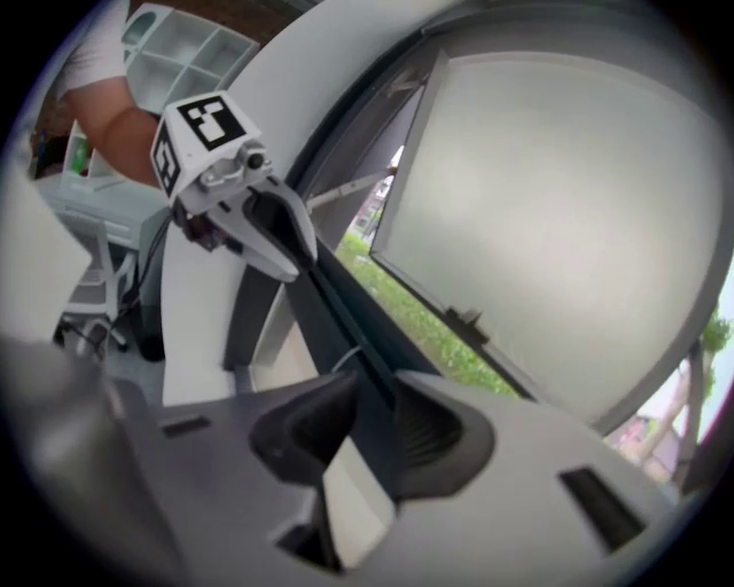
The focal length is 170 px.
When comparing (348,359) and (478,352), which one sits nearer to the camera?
(348,359)

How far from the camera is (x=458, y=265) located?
0.398m

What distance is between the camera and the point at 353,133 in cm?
35.1

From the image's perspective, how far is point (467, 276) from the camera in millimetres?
380

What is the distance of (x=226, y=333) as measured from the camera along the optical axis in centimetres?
54.3

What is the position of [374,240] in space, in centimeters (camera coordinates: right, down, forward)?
(1.5, -16.8, 58.5)

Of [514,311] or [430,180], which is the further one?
[430,180]

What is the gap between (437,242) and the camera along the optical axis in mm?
441

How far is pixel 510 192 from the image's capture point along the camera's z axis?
0.281m

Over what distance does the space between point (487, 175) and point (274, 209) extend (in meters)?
0.441

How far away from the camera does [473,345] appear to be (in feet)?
1.115

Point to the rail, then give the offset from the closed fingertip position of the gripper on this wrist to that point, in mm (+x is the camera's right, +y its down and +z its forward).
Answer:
[343, 308], offset (-20, -32, 68)

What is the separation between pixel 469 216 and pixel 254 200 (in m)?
0.427

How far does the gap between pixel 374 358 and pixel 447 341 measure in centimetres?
103.5

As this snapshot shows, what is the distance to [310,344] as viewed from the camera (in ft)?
0.724

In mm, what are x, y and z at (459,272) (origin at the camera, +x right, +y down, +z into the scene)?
(218, -40, 396)

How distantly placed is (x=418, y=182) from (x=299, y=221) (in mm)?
446

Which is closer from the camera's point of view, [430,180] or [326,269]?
[326,269]
